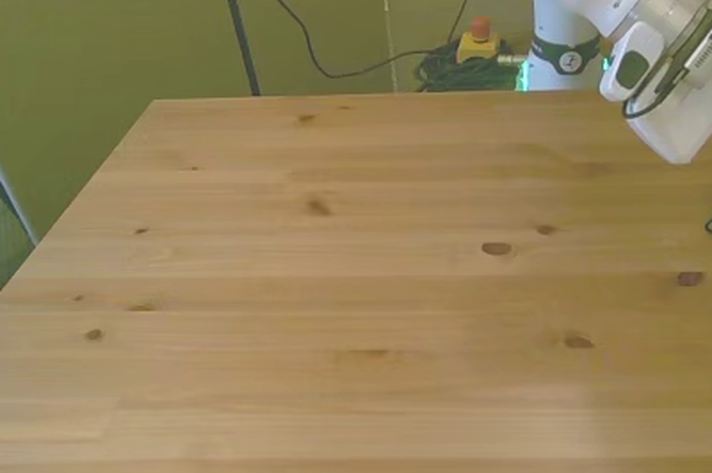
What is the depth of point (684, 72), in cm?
62.3
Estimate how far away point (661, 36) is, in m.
0.599
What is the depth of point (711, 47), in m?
0.621
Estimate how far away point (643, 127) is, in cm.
62.0
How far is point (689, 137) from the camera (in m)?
0.623
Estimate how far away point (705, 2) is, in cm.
61.8
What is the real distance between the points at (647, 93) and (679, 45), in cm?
4.9
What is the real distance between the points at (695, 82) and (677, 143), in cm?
5.5
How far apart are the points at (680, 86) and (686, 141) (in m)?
0.049
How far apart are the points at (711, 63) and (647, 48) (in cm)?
6.3
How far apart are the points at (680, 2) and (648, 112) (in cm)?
9.8
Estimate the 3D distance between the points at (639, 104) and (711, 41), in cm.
8.4
